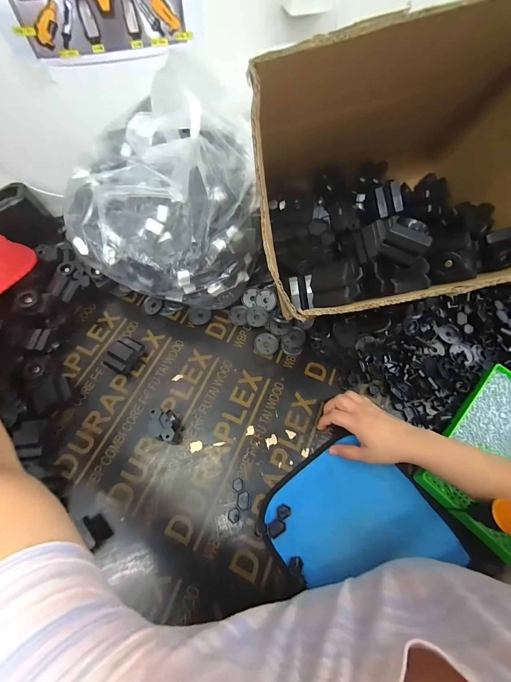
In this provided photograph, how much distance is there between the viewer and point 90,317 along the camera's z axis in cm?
54.2

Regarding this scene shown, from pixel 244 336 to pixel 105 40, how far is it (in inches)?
20.70

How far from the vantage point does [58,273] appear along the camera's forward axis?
0.534 metres

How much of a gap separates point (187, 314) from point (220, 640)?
0.446 meters

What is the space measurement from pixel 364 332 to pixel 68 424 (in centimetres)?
51.9

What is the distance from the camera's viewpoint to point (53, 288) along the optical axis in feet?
1.624

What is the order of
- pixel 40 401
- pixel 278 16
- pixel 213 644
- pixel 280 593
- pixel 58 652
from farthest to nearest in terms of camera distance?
pixel 278 16, pixel 40 401, pixel 280 593, pixel 213 644, pixel 58 652

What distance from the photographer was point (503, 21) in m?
0.289

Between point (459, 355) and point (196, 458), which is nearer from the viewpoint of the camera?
point (196, 458)

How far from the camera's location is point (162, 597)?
355 millimetres

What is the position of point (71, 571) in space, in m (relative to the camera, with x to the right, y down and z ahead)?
(-0.125, 0.157, 0.193)

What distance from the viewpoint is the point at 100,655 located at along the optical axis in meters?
0.149

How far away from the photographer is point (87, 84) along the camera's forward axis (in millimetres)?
500

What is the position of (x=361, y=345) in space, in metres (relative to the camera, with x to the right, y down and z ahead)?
(0.191, 0.009, 0.510)

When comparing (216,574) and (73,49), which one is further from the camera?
(73,49)

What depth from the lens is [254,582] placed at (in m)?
0.363

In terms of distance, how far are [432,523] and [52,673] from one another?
438 mm

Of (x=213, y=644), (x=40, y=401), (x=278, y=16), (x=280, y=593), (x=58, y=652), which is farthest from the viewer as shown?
(x=278, y=16)

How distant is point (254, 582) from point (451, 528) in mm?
278

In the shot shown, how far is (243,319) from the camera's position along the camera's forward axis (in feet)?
1.770

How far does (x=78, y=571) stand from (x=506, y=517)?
389 millimetres

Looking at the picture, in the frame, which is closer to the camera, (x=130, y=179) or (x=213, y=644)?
(x=213, y=644)

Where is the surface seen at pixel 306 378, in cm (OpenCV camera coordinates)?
(8.8, 6.5, 49.4)
